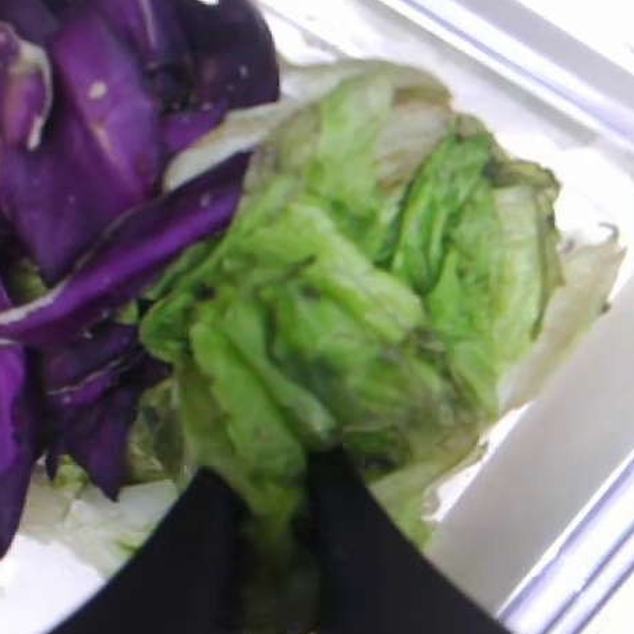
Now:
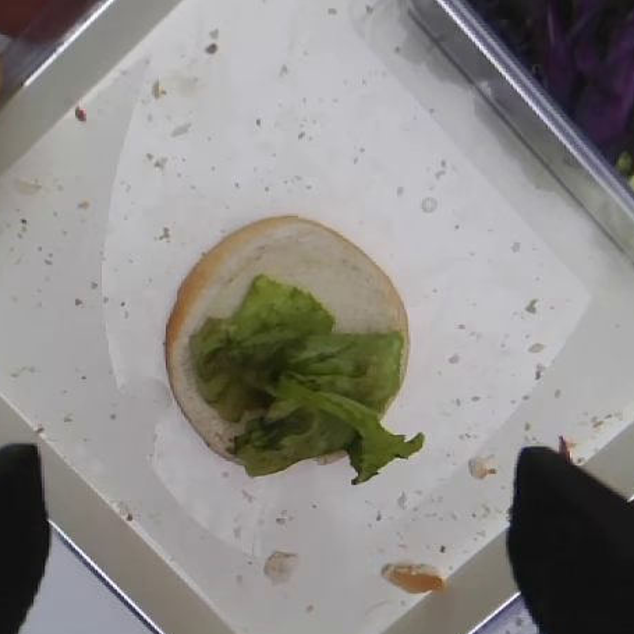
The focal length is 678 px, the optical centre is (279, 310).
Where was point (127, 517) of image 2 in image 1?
out of view
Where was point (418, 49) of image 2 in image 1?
out of view
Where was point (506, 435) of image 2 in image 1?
out of view
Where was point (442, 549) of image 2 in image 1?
out of view
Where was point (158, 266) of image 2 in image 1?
out of view
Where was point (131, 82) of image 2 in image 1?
out of view
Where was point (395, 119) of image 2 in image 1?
out of view
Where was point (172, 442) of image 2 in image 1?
out of view
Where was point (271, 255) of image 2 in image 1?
out of view
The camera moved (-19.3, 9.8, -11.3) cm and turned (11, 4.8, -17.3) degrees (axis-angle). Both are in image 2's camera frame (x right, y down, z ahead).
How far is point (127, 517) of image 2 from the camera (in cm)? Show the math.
Same point in image 1: out of view, so can't triangulate
Depth by eye ≈ 27.2 cm
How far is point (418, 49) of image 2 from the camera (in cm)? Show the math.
Same point in image 1: out of view, so can't triangulate
Depth by eye ≈ 25.2 cm
